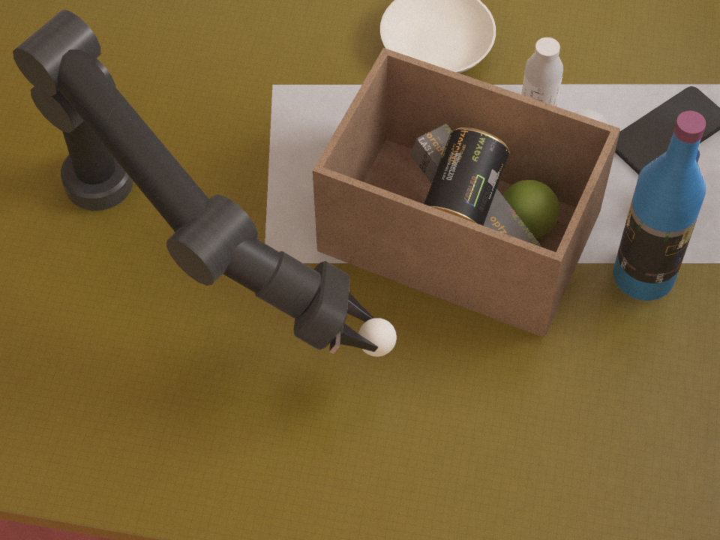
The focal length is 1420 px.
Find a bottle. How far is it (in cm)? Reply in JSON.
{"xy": [544, 72], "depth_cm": 177.1}
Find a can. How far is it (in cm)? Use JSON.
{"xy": [468, 174], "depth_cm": 163.0}
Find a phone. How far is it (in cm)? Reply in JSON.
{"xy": [661, 126], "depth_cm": 184.3}
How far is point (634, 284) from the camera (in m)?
1.692
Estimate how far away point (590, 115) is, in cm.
178.0
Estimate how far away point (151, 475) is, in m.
1.596
